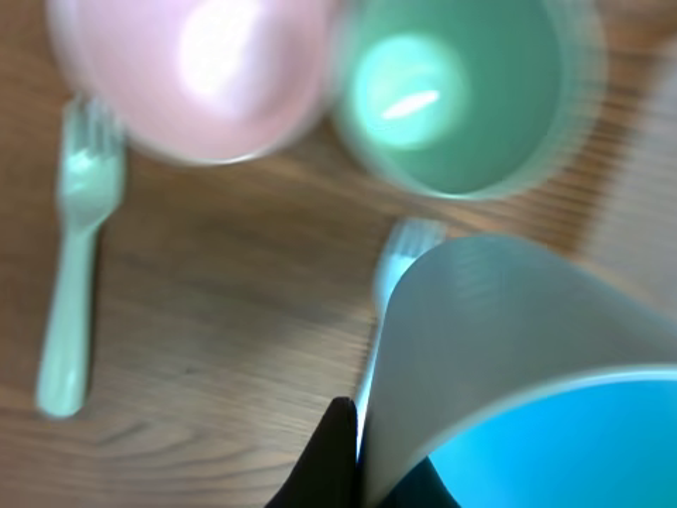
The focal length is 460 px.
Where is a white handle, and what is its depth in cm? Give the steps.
Pixel: (64, 360)
Edge pixels: (48, 321), (90, 326)
Apparent size = √((90 - 48)² + (326 - 321)²) = 42 px
True size ≈ 1.9 cm
Distance = focal length × true size / apparent size = 460 × 1.9 / 42 = 20.8 cm
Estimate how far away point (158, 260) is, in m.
0.22
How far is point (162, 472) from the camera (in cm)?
25.7
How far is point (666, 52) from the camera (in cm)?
22.6
